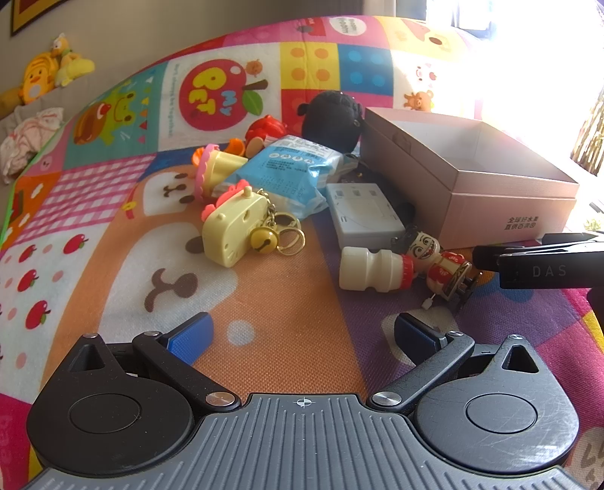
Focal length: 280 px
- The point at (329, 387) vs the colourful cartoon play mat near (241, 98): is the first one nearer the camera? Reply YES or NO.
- YES
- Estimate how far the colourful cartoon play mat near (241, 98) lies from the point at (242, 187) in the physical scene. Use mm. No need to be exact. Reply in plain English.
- approx 282 mm
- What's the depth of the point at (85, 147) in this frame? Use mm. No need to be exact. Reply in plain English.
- I'd estimate 349 mm.
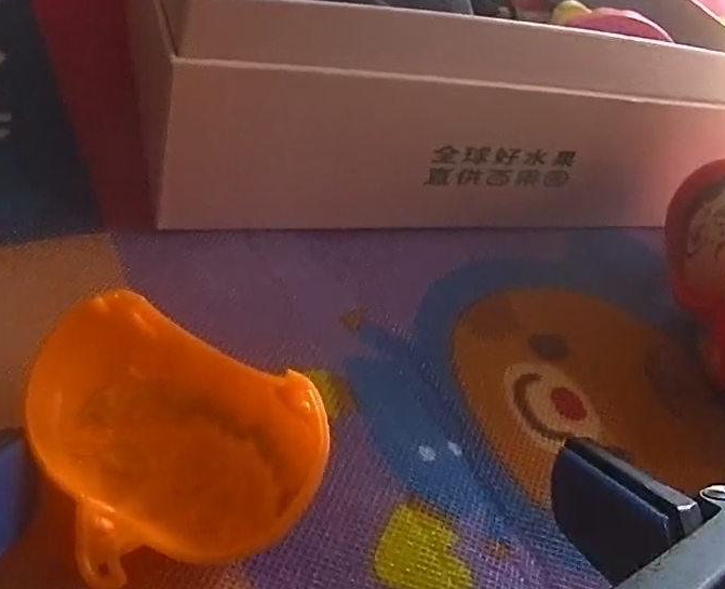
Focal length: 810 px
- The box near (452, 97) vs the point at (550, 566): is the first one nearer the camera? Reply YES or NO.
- NO
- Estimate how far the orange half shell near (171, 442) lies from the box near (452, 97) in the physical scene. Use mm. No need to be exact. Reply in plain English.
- approx 120 mm
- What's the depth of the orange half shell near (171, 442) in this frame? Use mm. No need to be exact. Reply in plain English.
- I'd estimate 133 mm.
